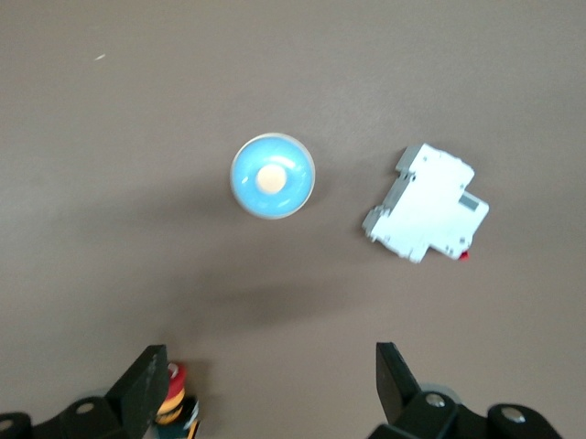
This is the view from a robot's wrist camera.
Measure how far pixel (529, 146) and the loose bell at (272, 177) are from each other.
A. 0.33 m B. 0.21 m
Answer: B.
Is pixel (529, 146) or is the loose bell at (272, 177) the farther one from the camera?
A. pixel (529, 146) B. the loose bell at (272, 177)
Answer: A.
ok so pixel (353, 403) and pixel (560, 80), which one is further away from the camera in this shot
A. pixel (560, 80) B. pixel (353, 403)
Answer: B.
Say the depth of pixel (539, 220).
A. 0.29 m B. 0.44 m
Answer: A.
